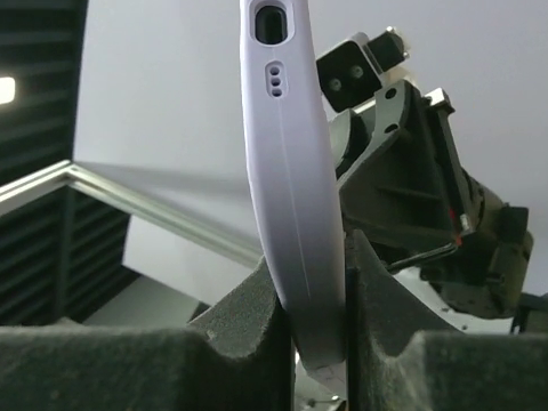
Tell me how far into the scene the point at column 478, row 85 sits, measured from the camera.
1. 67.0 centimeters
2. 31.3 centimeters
1

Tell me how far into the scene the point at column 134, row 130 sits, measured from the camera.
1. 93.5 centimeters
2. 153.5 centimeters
1

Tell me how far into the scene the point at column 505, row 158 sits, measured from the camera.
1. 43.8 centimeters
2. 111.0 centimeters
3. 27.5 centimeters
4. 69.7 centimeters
4

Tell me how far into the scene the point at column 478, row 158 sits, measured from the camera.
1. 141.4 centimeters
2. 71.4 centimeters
2

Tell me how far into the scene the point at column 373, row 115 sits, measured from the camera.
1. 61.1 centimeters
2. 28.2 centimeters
2

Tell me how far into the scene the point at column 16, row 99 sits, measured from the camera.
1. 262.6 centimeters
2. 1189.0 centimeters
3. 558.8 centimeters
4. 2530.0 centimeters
1

